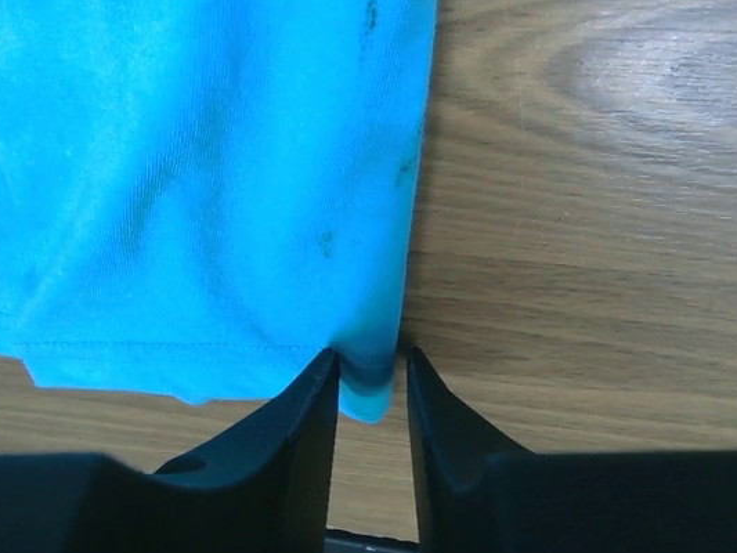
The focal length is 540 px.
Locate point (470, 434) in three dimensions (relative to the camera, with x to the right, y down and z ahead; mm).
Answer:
(16, 25, 86)

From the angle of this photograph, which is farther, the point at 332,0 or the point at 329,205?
the point at 329,205

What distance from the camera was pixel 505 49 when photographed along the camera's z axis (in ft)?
0.318

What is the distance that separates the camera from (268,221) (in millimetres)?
127

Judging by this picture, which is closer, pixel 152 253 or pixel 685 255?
pixel 685 255

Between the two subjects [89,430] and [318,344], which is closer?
[318,344]

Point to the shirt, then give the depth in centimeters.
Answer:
(181, 163), 12.1 centimeters

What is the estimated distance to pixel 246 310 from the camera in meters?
0.145

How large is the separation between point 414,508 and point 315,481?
0.107 m

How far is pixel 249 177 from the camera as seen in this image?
121 millimetres

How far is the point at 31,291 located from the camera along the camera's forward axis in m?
0.159

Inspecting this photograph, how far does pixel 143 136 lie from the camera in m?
0.118

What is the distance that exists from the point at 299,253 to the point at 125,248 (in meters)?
0.045

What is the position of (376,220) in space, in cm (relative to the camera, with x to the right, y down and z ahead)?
(0.2, -1.2, 12.0)

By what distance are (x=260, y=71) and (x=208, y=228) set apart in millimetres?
41

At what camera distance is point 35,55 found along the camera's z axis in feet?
0.376

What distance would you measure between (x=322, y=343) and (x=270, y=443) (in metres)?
0.062

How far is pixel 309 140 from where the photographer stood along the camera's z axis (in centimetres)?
11.2
